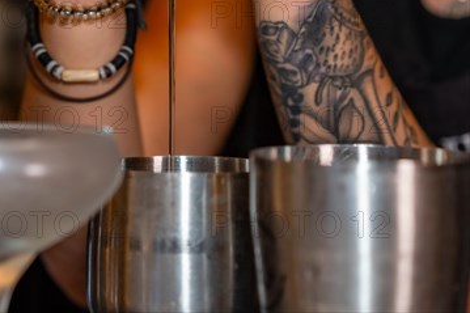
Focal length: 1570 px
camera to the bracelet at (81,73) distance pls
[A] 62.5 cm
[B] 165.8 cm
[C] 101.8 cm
C
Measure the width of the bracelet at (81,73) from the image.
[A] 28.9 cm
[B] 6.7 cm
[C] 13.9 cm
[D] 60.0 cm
B
